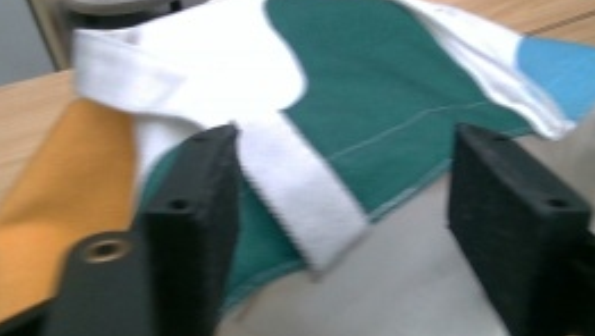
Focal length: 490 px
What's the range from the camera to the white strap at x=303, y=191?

I'd say 146 mm.

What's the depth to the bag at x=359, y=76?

Around 199 mm.

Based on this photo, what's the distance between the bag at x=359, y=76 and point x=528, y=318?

About 137 mm apart.

